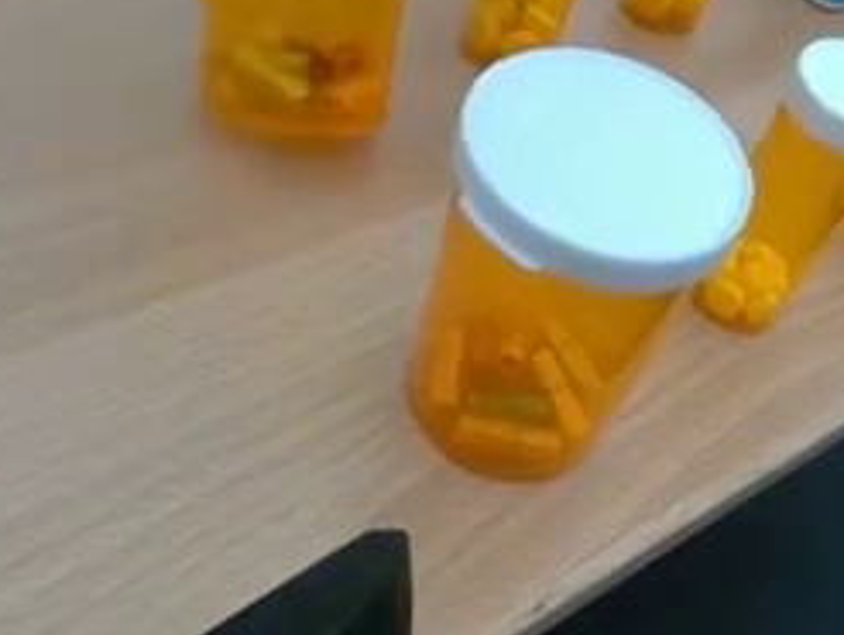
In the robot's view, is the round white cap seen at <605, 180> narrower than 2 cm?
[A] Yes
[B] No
B
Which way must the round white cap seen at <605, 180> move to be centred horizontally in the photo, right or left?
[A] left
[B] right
A
